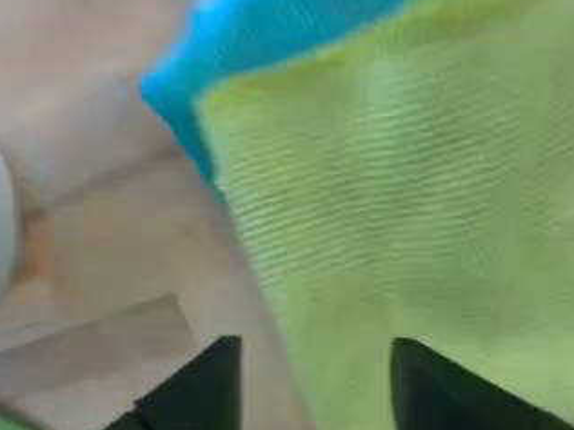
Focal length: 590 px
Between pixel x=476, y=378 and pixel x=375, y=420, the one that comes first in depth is pixel x=476, y=378.
